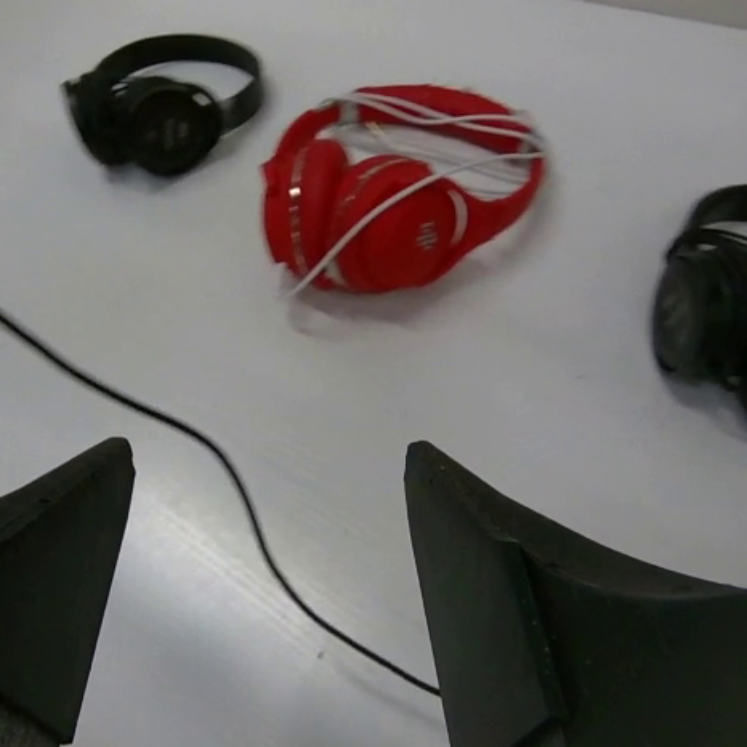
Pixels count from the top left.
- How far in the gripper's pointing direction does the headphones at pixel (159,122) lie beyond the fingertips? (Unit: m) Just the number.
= 0.351
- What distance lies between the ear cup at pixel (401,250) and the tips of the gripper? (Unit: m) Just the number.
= 0.237
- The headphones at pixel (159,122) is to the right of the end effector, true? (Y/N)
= N
